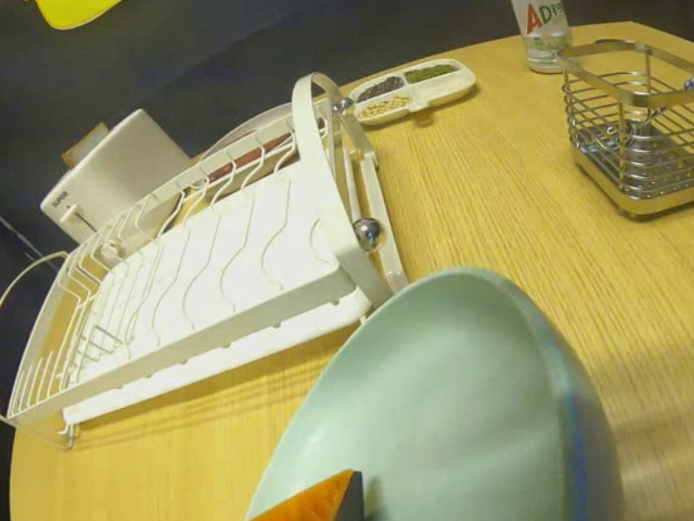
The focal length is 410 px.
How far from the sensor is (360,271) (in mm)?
164

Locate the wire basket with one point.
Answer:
[641, 142]

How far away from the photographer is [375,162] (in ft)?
1.264

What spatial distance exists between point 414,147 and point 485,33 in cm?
50.0

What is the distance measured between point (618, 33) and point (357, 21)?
447 mm

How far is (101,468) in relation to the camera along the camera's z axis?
267 mm

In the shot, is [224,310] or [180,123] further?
[180,123]

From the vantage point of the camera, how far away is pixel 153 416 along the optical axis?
27.7 centimetres

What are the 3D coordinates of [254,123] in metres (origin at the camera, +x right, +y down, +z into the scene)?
(-0.154, -0.251, 0.615)

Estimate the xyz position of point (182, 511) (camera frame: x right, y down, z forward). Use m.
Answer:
(-0.114, 0.170, 0.197)

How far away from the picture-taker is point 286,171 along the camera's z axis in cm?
44.1

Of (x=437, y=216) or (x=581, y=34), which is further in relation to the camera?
(x=581, y=34)

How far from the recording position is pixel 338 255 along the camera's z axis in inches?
6.15

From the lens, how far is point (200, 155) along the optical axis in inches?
28.60

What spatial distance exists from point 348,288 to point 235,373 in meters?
0.133

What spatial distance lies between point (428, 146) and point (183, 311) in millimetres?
284

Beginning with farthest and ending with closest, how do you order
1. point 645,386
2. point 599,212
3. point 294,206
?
point 294,206, point 599,212, point 645,386

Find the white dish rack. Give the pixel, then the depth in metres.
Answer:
(202,286), 0.363 metres

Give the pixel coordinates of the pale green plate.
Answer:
(453, 437)

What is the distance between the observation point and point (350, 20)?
24.94 inches
